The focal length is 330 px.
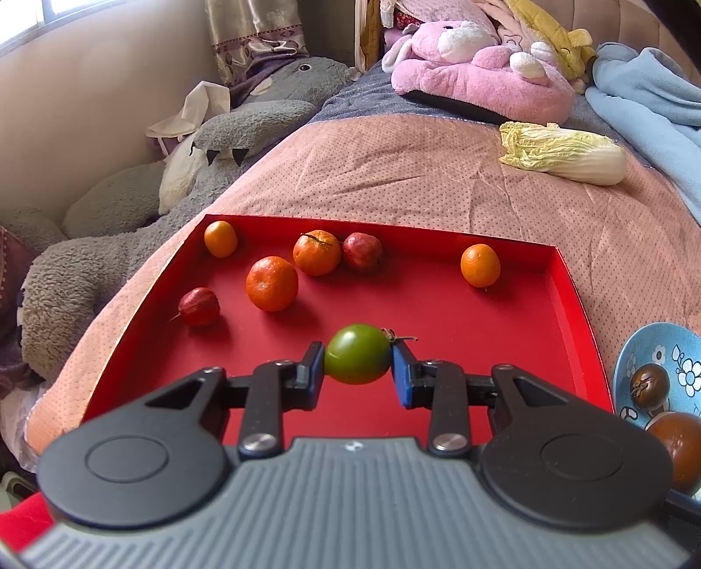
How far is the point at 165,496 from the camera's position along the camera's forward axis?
40mm

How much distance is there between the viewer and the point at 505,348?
8.77 inches

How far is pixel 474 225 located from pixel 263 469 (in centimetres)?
31.8

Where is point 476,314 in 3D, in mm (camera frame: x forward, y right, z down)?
(245, 95, 35)

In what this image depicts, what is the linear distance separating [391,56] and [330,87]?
509 mm

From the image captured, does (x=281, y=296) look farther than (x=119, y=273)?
No

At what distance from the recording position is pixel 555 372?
205 mm

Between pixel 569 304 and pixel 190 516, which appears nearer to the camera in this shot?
pixel 190 516

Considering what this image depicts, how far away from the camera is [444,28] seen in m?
0.511

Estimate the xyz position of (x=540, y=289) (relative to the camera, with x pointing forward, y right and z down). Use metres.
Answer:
(0.261, 0.167, 0.018)

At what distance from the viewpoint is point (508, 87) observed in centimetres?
44.1

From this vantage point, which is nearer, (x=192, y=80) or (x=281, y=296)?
(x=281, y=296)

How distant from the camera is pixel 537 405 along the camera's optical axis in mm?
79

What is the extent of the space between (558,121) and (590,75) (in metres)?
0.794

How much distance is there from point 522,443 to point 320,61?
142.1 centimetres

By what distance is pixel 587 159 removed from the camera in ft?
1.183

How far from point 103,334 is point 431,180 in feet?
1.300

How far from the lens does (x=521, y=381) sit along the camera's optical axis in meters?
0.087

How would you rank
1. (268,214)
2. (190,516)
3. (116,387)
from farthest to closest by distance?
(268,214) > (116,387) > (190,516)

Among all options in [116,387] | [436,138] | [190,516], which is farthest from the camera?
[436,138]

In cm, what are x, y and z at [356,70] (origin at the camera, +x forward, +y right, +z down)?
(117.8, -0.1, -83.3)

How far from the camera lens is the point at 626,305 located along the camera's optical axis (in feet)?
0.789

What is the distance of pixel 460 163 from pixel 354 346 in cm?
35.4
